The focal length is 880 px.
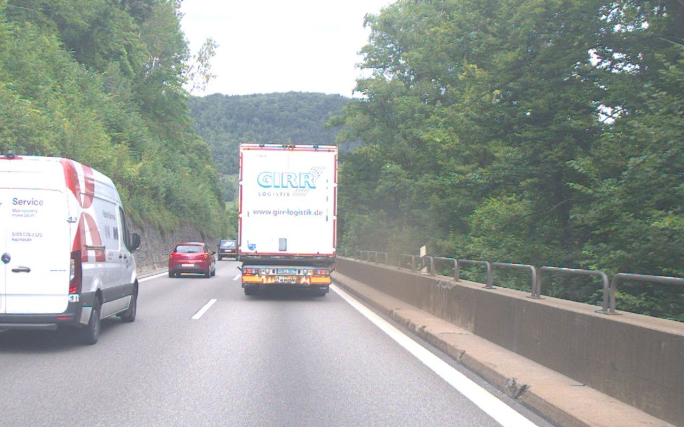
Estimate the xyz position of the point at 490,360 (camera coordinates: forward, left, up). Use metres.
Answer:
(10.66, -1.80, -1.69)

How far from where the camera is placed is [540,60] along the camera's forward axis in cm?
2558

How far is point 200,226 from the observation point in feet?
255

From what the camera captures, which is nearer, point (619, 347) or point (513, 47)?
point (619, 347)

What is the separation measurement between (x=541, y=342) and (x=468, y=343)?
1.77 m

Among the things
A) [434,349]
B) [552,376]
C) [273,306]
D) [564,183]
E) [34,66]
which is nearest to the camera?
[552,376]

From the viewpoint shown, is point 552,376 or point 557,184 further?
point 557,184

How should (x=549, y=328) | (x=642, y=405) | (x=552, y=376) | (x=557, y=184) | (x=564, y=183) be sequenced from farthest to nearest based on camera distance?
1. (x=557, y=184)
2. (x=564, y=183)
3. (x=549, y=328)
4. (x=552, y=376)
5. (x=642, y=405)

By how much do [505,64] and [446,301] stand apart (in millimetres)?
9923

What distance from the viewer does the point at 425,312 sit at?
1785 centimetres

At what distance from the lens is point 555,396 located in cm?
834

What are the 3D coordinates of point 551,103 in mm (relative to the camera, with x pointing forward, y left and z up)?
(24316, -5700, 2859)

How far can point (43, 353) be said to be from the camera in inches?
426

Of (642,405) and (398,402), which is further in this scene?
(398,402)

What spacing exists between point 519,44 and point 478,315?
45.4 ft

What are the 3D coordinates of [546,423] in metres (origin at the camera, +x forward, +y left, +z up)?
(7.73, -1.79, -1.76)

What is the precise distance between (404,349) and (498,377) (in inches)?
125

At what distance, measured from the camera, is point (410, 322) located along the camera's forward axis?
16.6 metres

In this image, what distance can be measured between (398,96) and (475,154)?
1559 cm

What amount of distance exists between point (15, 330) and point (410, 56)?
135 feet

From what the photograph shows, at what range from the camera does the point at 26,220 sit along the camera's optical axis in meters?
10.6

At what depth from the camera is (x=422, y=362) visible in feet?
37.7

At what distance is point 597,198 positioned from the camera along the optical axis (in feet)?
80.5
